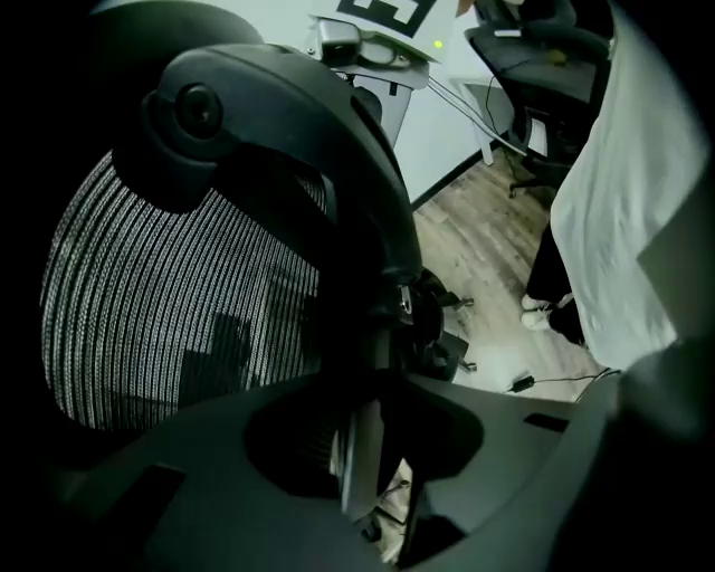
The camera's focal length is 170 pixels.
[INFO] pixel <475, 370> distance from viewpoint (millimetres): 732
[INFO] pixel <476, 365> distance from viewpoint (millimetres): 735
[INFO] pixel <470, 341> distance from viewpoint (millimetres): 794
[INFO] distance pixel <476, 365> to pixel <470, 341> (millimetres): 136
